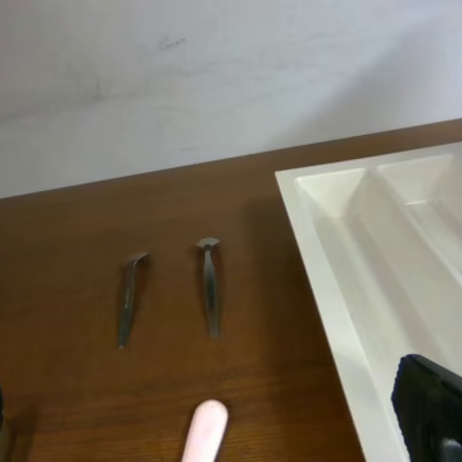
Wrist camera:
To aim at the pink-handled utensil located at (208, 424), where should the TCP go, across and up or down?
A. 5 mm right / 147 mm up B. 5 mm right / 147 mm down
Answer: B
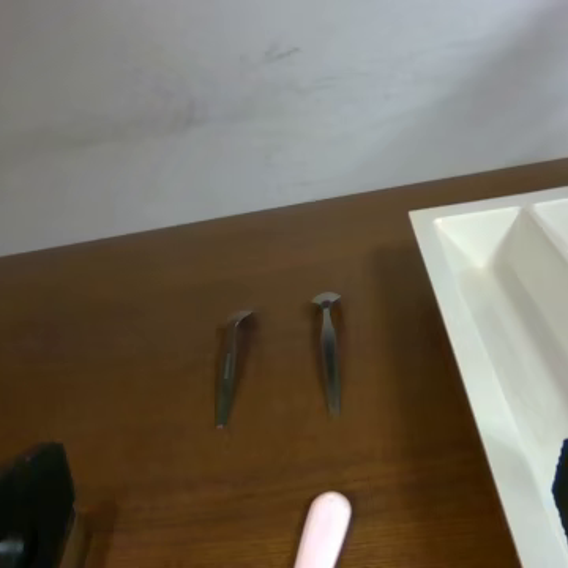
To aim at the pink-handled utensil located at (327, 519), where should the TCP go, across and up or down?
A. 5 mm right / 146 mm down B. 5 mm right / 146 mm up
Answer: A
